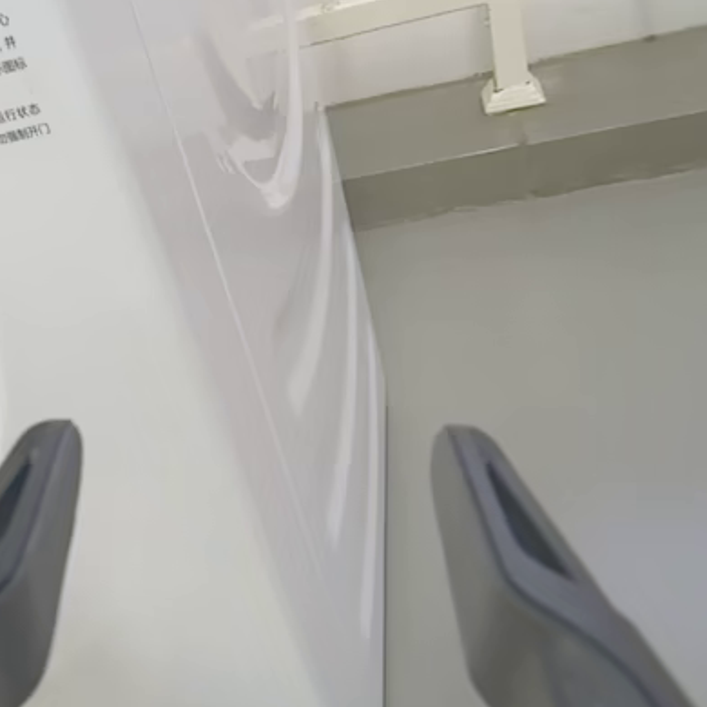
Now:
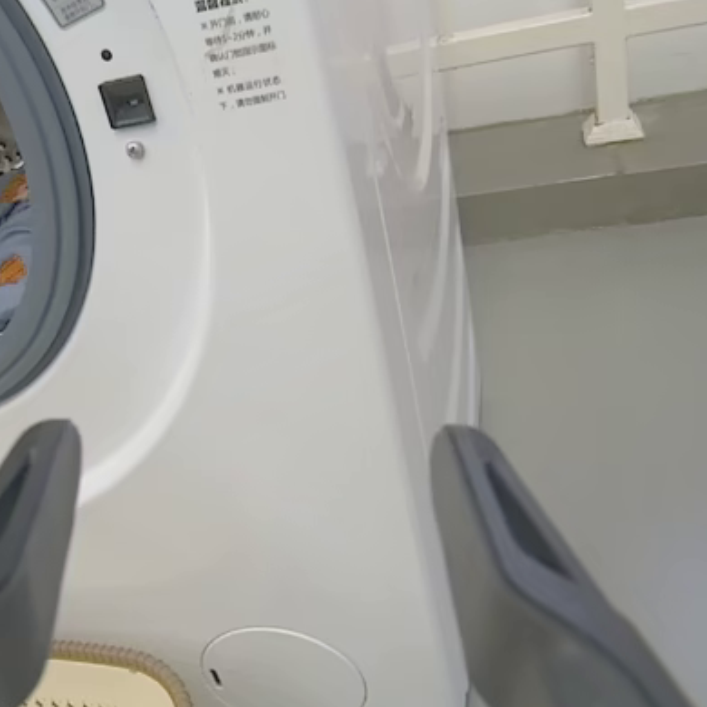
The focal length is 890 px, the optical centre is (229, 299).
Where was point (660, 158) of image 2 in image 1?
[563, 125]
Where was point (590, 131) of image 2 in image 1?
[489, 98]
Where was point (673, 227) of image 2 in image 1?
[580, 197]
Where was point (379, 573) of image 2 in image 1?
[252, 675]
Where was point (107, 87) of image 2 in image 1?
out of view
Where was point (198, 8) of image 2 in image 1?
out of view
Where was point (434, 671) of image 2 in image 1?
out of view
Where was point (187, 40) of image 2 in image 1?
out of view
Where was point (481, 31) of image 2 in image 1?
out of view
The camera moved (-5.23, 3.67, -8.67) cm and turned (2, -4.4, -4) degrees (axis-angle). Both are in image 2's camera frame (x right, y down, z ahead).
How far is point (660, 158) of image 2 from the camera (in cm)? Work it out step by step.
Match in image 1: (563, 125)
Lens distortion: small
Without the rotation = (563, 125) rotated by (-2, 4.4, 4) degrees = (652, 179)
Disparity in y = 179 - 158 = 21 px
Pixels from centre = 179 - 299 = -120 px
Depth = (focal length × move down - pixels from centre × move ahead) / disparity = (890 × 3.67 - (-120) × (-8.67)) / 21 = (3266.3 - 1040.4) / 21 = 2225.9 / 21 = 106.0 cm
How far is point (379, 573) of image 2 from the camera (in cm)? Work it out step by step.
Match in image 1: (252, 675)
Lens distortion: small
Without the rotation = (252, 675) rotated by (-2, 4.4, 4) degrees = (294, 717)
Disparity in y = 717 - 573 = 144 px
Pixels from centre = 717 - 299 = 418 px
Depth = (focal length × move down - pixels from centre × move ahead) / disparity = (890 × 3.67 - 418 × (-8.67)) / 144 = (3266.3 - (-3624.06)) / 144 = 6890.36 / 144 = 47.8 cm
